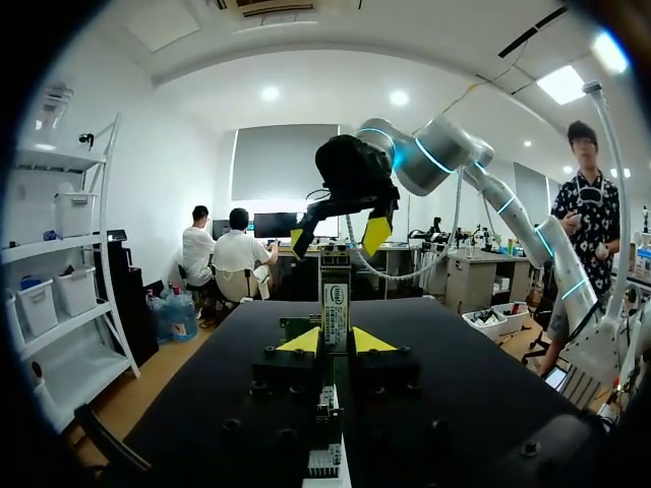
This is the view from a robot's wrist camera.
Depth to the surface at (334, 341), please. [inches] about 4.2 inches
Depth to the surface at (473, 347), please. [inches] about 15.0 inches
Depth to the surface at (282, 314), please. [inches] about 23.7 inches
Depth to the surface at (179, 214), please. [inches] about 84.8 inches
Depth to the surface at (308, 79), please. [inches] about 73.2 inches
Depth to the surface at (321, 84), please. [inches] about 77.4 inches
